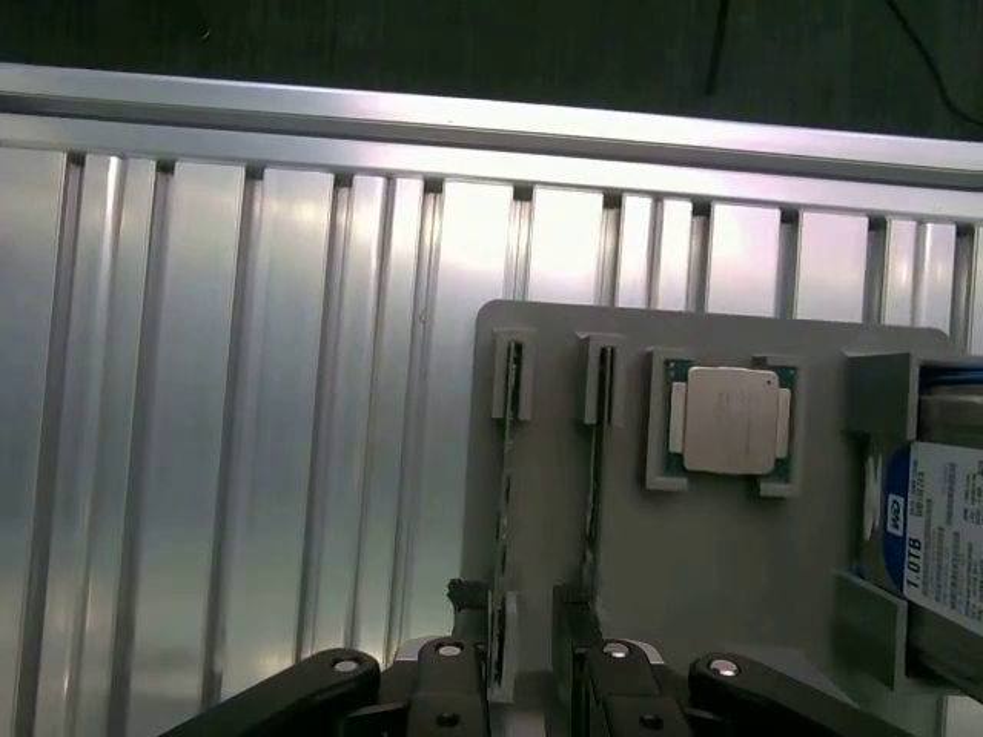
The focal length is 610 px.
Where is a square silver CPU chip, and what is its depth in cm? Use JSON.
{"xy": [731, 403], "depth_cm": 24.4}
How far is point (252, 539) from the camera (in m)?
0.262
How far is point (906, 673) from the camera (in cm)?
22.0
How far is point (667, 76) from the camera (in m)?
1.128
